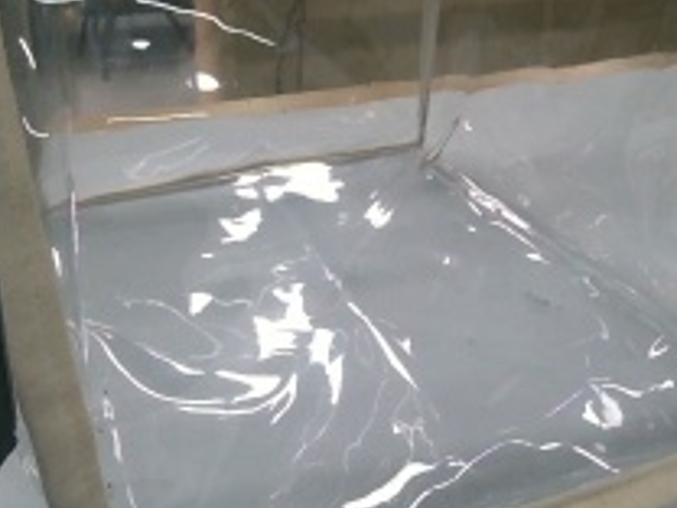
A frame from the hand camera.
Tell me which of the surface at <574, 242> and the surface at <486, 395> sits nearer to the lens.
The surface at <486, 395>
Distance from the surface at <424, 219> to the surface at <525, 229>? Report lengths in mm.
45 millimetres
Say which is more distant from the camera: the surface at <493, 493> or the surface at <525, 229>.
The surface at <525, 229>
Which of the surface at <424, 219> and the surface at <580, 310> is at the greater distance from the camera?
The surface at <424, 219>
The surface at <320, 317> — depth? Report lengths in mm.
260 millimetres
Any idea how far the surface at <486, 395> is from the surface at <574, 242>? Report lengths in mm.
116 millimetres
